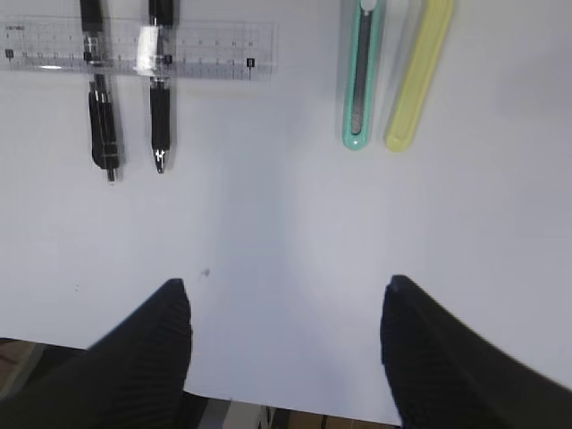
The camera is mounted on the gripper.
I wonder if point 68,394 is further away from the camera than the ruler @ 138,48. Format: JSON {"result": false}
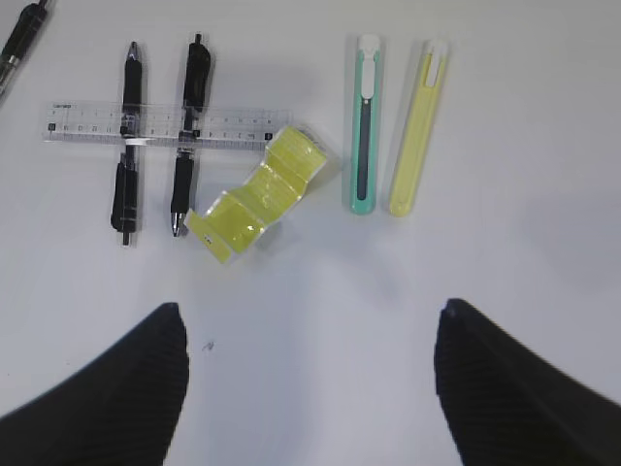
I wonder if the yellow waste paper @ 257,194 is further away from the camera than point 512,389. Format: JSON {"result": true}
